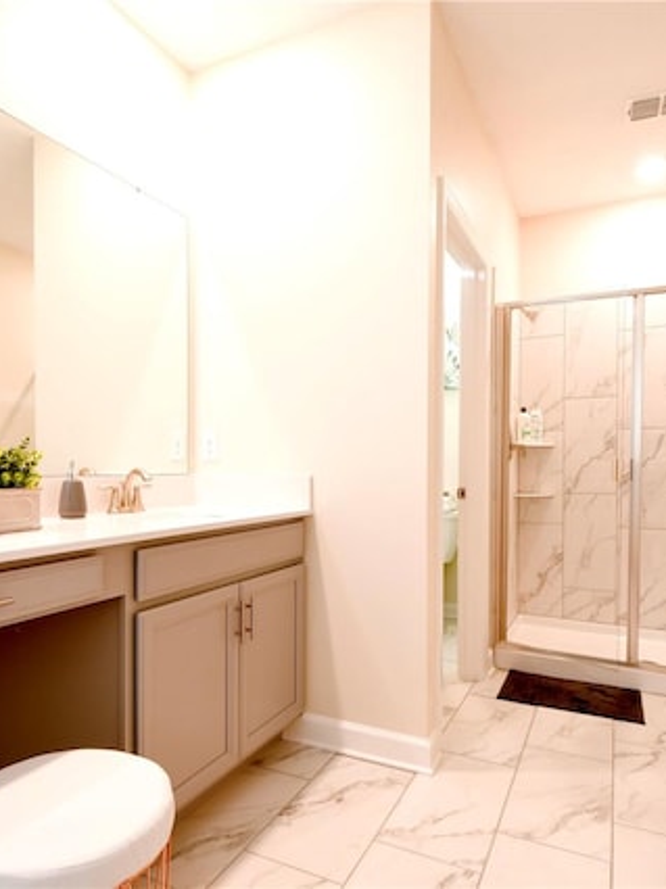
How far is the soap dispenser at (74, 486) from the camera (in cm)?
171.9
